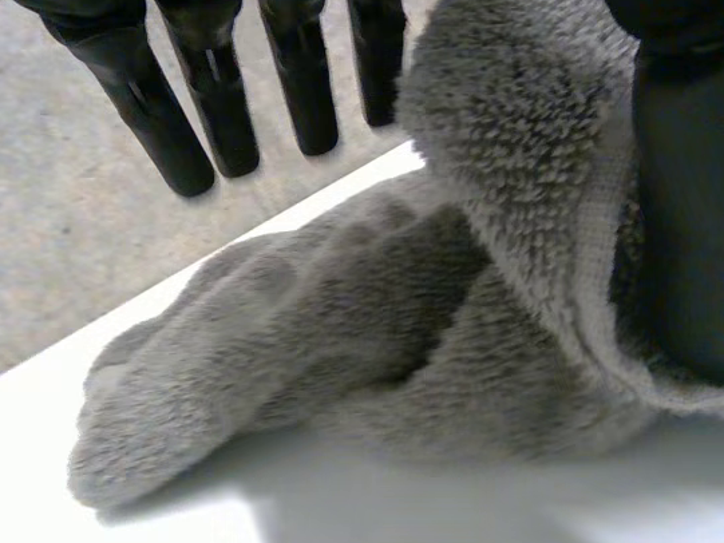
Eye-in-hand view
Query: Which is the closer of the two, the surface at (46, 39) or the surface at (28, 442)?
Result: The surface at (28, 442)
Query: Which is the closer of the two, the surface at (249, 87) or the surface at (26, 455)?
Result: The surface at (26, 455)
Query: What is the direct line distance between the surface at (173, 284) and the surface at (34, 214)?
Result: 0.159 m
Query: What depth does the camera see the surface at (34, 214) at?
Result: 0.571 m
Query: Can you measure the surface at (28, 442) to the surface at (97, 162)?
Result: 0.350 m
